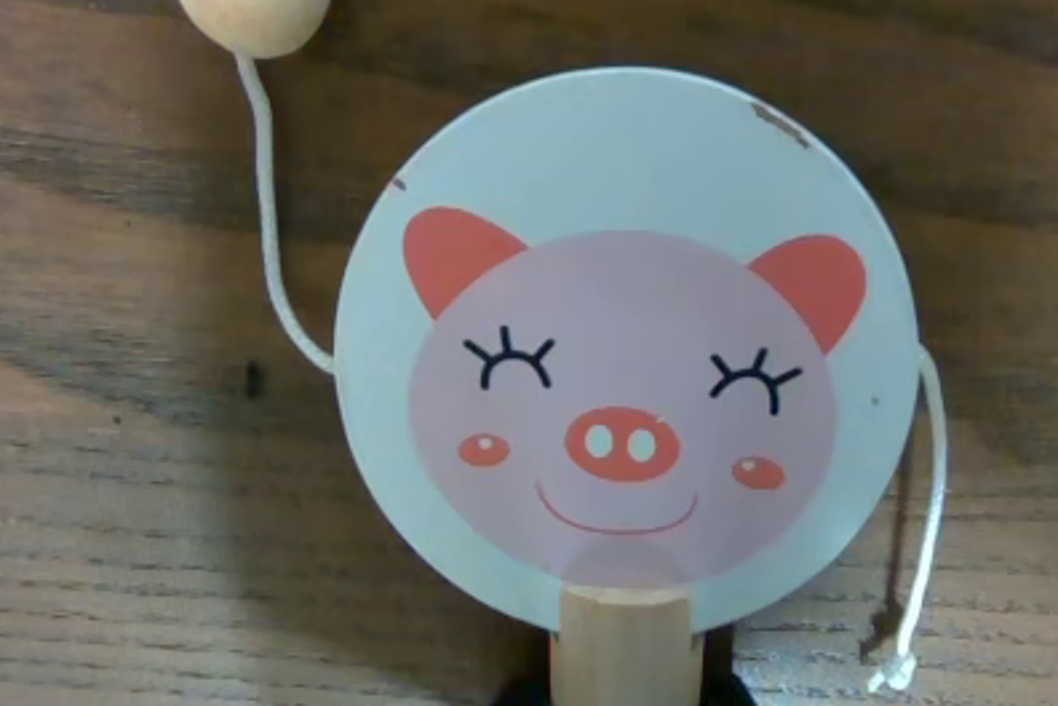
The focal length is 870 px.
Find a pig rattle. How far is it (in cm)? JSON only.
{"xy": [629, 365], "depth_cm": 7.6}
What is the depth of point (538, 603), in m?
0.083
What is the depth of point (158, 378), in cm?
8.4
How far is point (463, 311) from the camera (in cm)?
7.5
